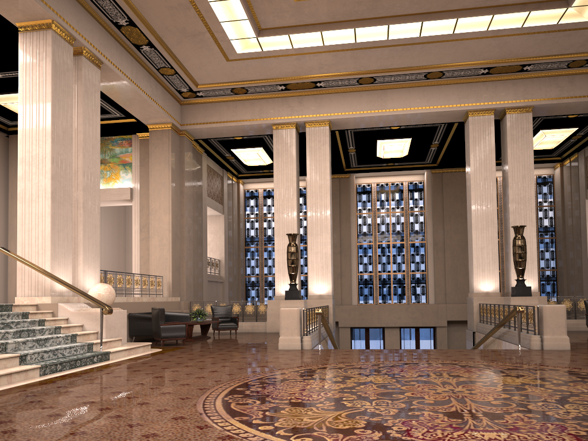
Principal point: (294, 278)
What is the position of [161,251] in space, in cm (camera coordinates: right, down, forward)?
(-400, -82, 1521)

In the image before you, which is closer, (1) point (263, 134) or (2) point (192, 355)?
(2) point (192, 355)

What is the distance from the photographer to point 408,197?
869 inches

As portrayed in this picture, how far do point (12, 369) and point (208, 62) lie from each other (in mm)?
10012

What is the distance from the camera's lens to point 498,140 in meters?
17.4

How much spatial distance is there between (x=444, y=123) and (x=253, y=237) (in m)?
10.3

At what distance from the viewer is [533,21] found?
11.7 meters

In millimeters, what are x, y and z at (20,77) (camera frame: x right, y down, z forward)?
(-5241, -3854, 9710)

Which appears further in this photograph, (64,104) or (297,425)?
(64,104)

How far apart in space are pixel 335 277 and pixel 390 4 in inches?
479

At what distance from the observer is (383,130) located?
16.7 metres

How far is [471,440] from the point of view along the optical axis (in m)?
3.46

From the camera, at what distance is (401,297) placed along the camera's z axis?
21963mm

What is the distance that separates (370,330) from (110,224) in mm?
12450

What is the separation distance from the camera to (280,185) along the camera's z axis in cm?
1544

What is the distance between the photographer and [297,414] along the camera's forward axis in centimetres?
433

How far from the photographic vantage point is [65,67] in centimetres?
1007

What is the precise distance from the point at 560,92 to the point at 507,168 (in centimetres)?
247

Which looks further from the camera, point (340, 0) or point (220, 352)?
point (340, 0)

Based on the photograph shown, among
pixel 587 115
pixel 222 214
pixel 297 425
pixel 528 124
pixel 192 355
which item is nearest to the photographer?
pixel 297 425

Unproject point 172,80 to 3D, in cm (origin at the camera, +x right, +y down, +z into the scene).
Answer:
(-345, -562, 1436)

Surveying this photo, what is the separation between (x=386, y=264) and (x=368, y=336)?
3.24 metres

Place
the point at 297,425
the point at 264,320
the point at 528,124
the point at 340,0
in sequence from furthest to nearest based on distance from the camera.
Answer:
1. the point at 264,320
2. the point at 528,124
3. the point at 340,0
4. the point at 297,425
